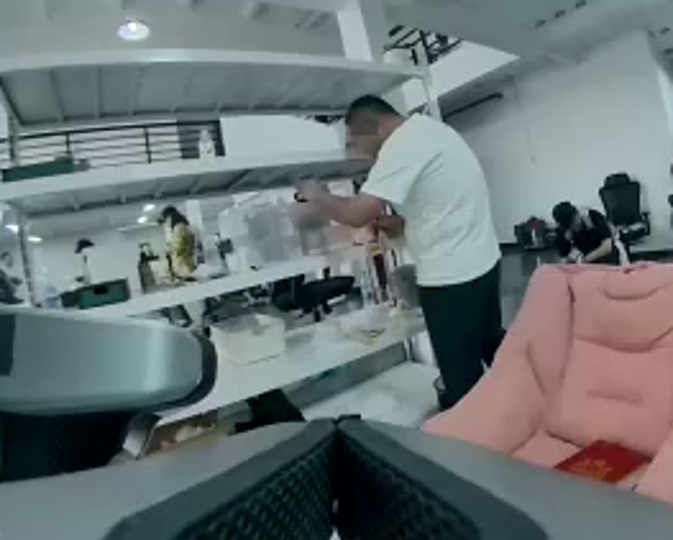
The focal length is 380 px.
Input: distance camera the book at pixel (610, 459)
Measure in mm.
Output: 762 mm.
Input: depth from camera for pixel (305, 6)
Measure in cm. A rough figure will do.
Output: 222 cm.
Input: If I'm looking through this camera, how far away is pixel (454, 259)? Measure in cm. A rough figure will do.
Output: 142 cm.
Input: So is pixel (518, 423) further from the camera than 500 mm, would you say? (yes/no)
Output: Yes.
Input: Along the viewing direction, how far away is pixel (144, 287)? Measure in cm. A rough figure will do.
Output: 141 cm.
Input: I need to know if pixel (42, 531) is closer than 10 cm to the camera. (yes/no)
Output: Yes.
